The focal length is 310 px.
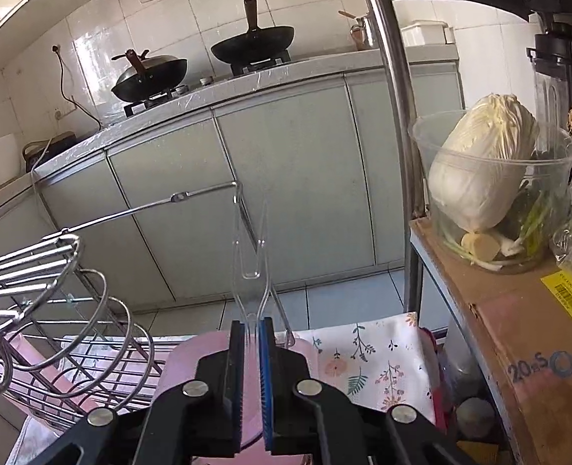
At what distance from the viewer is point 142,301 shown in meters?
1.19

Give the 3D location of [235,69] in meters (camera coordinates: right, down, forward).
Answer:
(-0.174, -0.615, 1.030)

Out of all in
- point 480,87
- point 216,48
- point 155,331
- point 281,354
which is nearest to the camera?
point 281,354

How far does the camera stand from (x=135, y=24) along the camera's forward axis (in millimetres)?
1103

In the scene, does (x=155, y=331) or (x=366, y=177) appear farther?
(x=155, y=331)

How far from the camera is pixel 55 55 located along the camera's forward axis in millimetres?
1107

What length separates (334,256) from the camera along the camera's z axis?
1076mm

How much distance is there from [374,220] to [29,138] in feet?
6.28

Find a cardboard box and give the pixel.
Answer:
(549, 369)

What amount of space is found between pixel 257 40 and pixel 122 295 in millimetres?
1139

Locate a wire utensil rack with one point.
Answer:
[49, 319]

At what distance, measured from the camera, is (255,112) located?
0.83 metres

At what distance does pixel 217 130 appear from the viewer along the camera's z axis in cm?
85.9

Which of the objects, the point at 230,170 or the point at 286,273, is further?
the point at 286,273

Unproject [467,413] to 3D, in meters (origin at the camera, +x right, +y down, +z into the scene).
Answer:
(0.371, 0.344, 0.452)

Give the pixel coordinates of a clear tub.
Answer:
(484, 169)

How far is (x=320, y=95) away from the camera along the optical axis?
2.660 ft

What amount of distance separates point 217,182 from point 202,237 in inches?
8.34

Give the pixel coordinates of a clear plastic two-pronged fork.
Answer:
(251,244)

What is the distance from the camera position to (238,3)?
110.1cm

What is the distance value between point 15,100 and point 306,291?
1.98 m
